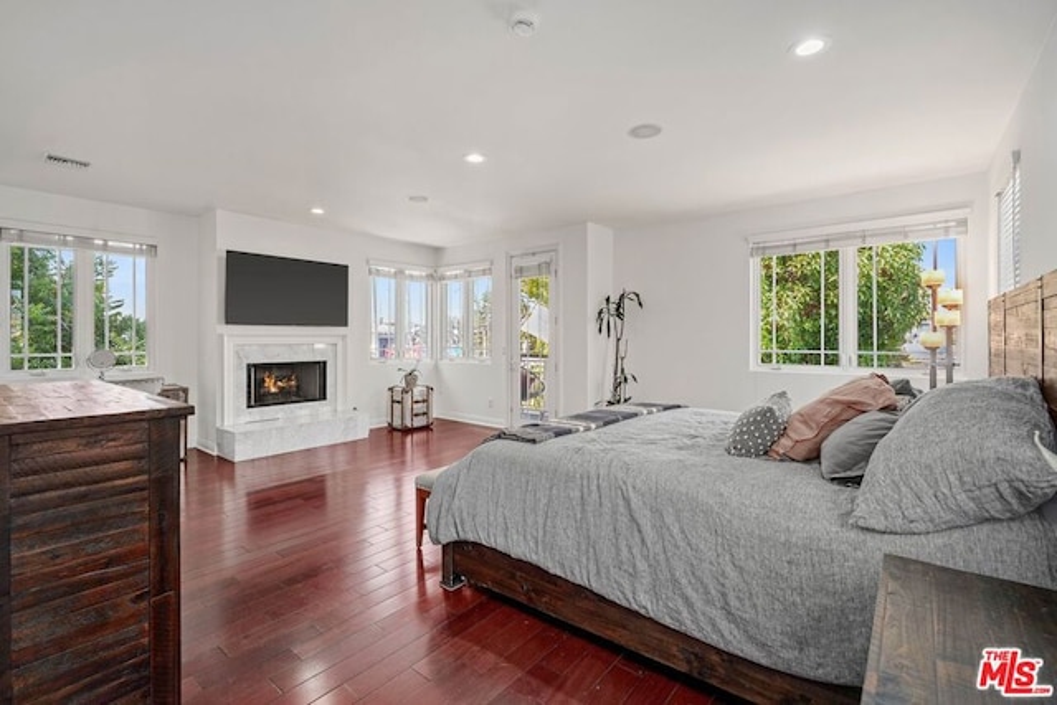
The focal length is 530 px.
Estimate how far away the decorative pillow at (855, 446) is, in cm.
190.5
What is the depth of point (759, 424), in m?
2.307
